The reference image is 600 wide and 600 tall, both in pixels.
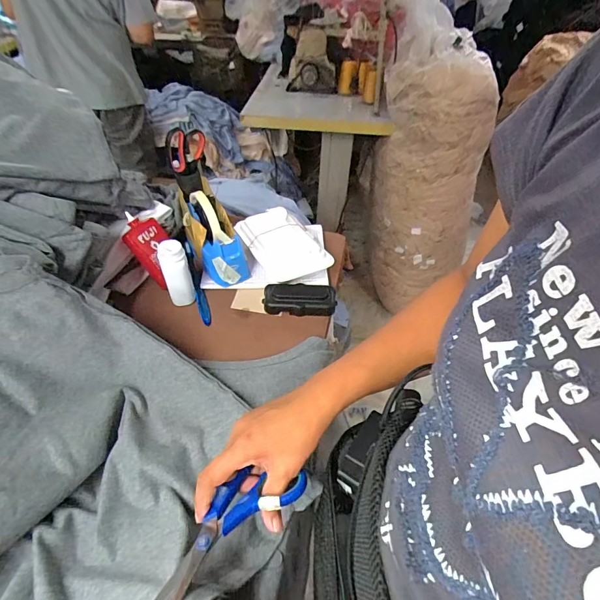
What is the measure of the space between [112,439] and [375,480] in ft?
0.95

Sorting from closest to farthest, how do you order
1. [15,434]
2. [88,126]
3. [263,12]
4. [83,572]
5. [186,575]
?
[186,575], [83,572], [15,434], [88,126], [263,12]

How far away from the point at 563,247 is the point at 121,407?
0.44 m

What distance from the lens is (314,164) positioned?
5.910ft

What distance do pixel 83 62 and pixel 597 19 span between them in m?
2.36

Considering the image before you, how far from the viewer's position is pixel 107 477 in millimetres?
388

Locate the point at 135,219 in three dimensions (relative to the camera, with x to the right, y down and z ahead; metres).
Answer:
(-0.244, -0.120, 0.568)

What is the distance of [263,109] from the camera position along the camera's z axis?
4.488 feet

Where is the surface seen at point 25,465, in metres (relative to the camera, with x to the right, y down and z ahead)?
(-0.262, 0.158, 0.363)

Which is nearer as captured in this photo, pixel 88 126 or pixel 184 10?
pixel 88 126

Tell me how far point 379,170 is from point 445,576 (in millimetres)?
1425

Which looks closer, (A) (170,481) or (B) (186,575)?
(B) (186,575)

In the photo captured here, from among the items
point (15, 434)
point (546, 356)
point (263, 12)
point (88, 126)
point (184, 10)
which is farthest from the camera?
point (184, 10)

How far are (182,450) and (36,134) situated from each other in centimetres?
42.0

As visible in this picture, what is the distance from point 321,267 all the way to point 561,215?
1.379 feet

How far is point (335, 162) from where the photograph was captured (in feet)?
4.88

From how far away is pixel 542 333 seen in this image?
17.0cm

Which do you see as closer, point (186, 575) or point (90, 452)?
point (186, 575)

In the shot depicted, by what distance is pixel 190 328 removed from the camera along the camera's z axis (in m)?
0.56

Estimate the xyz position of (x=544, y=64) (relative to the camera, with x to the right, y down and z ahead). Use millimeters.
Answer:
(1177, -1130, 1834)

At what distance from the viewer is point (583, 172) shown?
0.581ft

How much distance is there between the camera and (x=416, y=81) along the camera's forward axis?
1.12m

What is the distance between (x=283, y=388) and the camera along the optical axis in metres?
0.48
